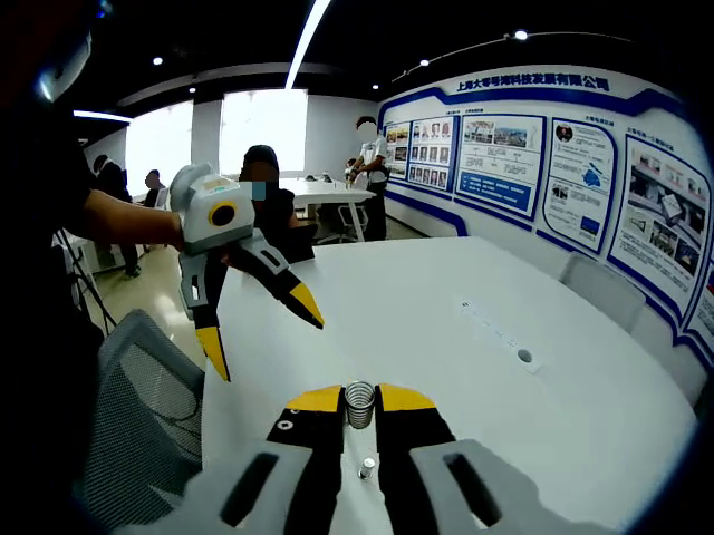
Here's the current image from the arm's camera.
How far into the scene is pixel (222, 324), counting from the camera, in meters? Format: JSON
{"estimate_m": 0.44}

How far away does pixel (249, 233) sit from the point where this was shot, in meters? Format: JSON
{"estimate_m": 0.23}

Distance of pixel (471, 101) from the lens, in meters? Format: JSON
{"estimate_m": 2.04}

Please report the distance between the lens and pixel (420, 137). (in meters) Format: JSON
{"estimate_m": 3.15}

How far from the camera would you say pixel (461, 140) is, in meters? Format: JSON
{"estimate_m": 2.41}

